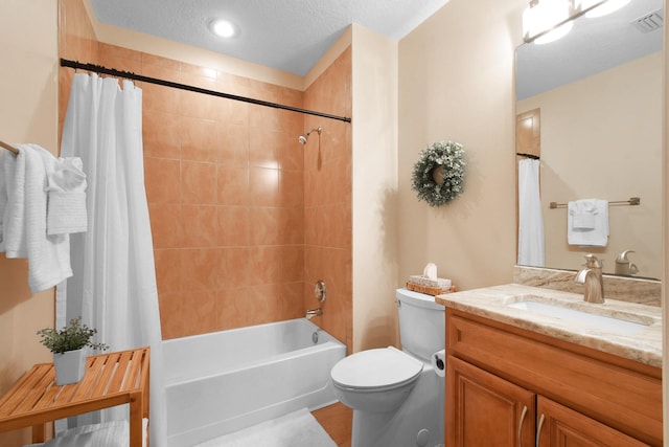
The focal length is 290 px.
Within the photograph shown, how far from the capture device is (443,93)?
5.90 ft

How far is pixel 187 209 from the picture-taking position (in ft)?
7.50

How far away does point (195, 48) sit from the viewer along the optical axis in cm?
231

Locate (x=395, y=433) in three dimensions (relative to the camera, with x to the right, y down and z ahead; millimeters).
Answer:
(310, 1066, 1471)

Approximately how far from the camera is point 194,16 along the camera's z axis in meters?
1.93

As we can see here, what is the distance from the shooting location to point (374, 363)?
1548mm

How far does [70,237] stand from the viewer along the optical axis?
1287mm

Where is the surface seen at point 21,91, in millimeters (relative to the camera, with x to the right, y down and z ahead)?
(-1097, -461, 1016)

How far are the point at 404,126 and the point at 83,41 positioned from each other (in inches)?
80.4

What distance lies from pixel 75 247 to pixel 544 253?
2.11 metres

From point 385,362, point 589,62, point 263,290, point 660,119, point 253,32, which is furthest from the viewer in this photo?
point 263,290

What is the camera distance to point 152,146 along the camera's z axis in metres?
2.17

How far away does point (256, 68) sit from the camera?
2.54 metres

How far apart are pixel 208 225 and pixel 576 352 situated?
2.33 metres

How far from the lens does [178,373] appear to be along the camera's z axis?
220 cm

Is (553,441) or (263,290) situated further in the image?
(263,290)

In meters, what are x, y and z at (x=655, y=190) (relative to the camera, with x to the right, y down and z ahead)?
(1.11, -0.12, 1.00)

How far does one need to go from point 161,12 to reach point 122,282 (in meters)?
1.75

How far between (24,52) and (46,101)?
0.23 meters

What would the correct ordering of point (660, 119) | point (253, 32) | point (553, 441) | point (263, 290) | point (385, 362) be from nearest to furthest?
point (553, 441) → point (660, 119) → point (385, 362) → point (253, 32) → point (263, 290)

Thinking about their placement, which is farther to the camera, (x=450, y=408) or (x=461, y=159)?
(x=461, y=159)

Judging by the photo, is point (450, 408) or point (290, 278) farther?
point (290, 278)

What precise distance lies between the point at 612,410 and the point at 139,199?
187cm
